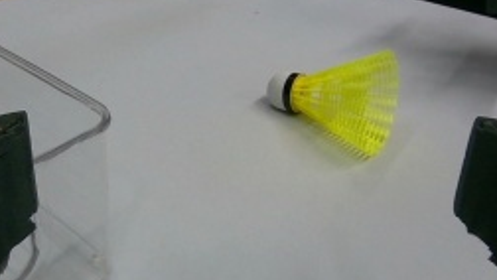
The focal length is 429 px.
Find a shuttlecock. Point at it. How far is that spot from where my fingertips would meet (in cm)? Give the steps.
Where the fingertips would meet: pixel (244, 139), depth ≈ 11.2 cm
Shuttlecock: pixel (346, 101), depth ≈ 26.5 cm
Forward = object depth - fingertip depth = 26.5 - 11.2 = 15.3 cm
Right of the fingertips ≈ 7.8 cm
Down from the fingertips ≈ -1.4 cm
Distance = √(forward² + right² + down²) = √(15.3² + 7.8² + (-1.4)²) = 17.2 cm
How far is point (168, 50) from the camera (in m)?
0.367
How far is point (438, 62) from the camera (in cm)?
39.7
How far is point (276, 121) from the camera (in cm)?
28.7
